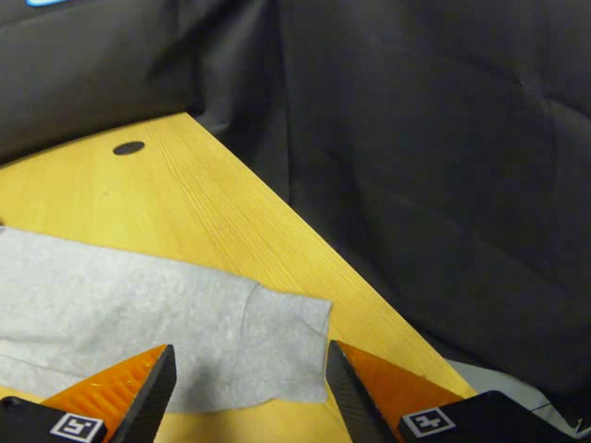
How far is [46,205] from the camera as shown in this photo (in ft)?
1.07

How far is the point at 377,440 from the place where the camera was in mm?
71

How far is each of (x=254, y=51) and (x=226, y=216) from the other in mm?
646

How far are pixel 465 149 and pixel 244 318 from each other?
0.62 metres

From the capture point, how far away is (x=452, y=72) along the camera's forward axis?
0.52m

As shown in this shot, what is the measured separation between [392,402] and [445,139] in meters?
0.67

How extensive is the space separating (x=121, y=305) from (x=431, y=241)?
29.54 inches

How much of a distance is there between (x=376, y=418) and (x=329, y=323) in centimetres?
14.8

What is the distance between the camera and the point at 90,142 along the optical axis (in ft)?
1.67

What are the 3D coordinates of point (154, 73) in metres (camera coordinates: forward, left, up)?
(0.569, 0.314, 0.394)

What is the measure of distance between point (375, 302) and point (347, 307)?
0.03 meters

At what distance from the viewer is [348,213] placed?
3.052 feet

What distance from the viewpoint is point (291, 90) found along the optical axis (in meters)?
0.84

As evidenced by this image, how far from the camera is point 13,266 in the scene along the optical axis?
22.4cm

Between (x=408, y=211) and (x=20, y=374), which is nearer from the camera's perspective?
(x=20, y=374)

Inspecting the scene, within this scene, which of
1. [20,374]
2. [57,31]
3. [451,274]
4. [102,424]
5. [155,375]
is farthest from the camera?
[451,274]

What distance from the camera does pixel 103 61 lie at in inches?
18.47

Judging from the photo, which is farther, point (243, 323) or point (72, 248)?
point (72, 248)

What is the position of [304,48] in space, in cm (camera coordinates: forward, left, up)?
(72.5, -4.6, 54.9)

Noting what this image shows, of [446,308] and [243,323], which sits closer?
[243,323]

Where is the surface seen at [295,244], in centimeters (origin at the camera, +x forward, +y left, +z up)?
(30.5, 0.0, -2.6)

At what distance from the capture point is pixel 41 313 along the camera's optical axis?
0.628ft

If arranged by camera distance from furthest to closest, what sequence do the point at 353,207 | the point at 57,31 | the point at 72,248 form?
the point at 353,207, the point at 57,31, the point at 72,248
